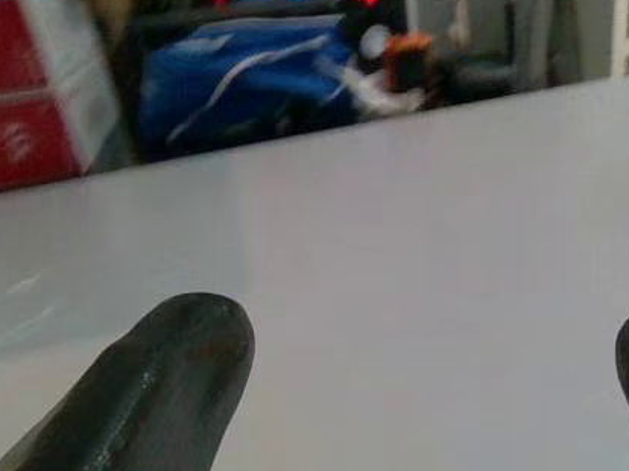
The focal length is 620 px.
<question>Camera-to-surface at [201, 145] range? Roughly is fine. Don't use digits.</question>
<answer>eighty-nine centimetres</answer>
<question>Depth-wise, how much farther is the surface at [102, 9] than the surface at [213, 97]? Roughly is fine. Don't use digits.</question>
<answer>twenty-four centimetres</answer>
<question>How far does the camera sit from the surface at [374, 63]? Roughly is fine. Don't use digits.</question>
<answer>one hundred two centimetres</answer>
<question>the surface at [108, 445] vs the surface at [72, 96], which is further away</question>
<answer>the surface at [72, 96]</answer>
